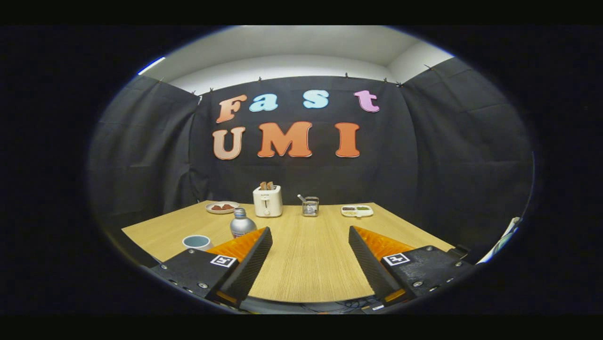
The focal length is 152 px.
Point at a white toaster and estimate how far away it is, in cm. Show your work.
Pixel: (267, 200)
Opposite edges: (254, 202), (282, 200)
Span in pixels = √((282 − 254)² + (202 − 200)²) = 28 px
True span ≈ 15.0 cm
Depth = focal length × true span ÷ span in pixels = 152 × 15.0 ÷ 28 = 81.4 cm
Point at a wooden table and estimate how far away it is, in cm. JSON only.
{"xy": [306, 264], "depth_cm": 34.2}
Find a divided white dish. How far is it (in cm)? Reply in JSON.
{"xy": [357, 210], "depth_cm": 74.1}
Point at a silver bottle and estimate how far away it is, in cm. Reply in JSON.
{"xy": [242, 223], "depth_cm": 38.3}
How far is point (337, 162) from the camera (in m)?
0.94
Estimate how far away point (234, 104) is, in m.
1.01
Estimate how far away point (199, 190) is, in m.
1.03
